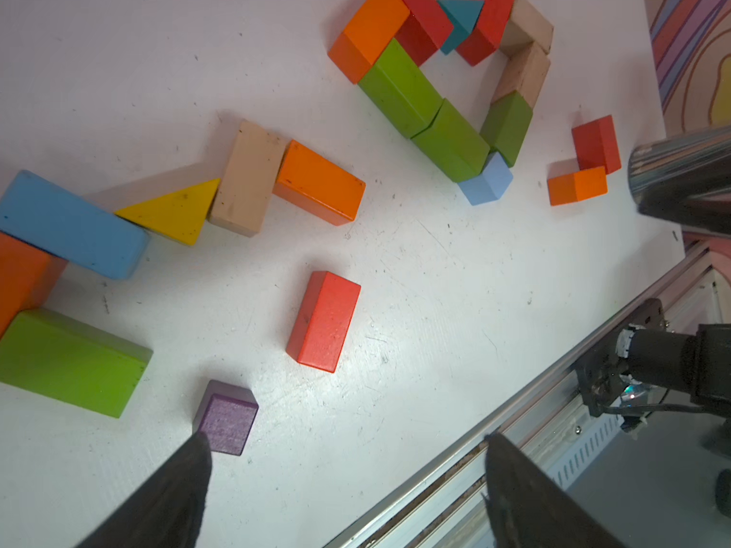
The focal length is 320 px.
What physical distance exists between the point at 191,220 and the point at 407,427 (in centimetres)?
23.3

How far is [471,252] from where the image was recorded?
1.061 feet

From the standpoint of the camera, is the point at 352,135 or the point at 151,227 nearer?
the point at 151,227

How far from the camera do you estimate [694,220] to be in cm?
16.1

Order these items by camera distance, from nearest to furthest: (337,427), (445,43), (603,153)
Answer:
(337,427) < (445,43) < (603,153)

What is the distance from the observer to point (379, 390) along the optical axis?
0.273 m

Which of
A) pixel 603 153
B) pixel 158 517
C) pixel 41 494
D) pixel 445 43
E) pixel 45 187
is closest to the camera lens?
pixel 158 517

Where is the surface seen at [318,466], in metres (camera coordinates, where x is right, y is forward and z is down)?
(-0.037, 0.246, 0.137)

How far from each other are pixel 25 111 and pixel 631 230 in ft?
2.063

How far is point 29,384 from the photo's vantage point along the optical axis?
0.143 meters

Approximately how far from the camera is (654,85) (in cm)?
49.7

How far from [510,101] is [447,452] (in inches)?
12.41

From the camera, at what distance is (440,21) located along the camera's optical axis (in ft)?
0.865

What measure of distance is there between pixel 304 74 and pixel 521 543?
0.885 feet

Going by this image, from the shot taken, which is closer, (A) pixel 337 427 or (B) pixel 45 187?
(B) pixel 45 187

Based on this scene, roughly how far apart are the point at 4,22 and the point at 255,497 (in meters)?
0.303

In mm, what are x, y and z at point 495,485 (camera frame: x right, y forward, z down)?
(34, 90, 53)

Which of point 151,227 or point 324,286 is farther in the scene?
point 324,286

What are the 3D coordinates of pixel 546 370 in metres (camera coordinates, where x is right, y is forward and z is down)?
(0.200, 0.379, 0.101)

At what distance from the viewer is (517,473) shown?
0.080 m

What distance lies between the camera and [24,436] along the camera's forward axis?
0.534ft

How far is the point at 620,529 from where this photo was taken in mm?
439

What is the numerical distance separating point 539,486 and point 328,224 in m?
0.204
